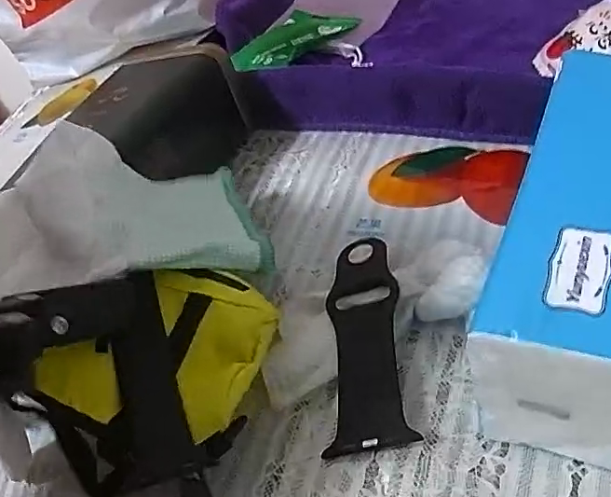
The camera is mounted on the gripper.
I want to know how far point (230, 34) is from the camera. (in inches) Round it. around 16 in
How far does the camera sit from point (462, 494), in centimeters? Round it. around 15 cm
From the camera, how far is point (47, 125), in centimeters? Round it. around 48 cm
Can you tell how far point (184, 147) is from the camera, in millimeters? around 288 mm
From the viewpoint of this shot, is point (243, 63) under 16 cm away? no
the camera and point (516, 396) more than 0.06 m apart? yes
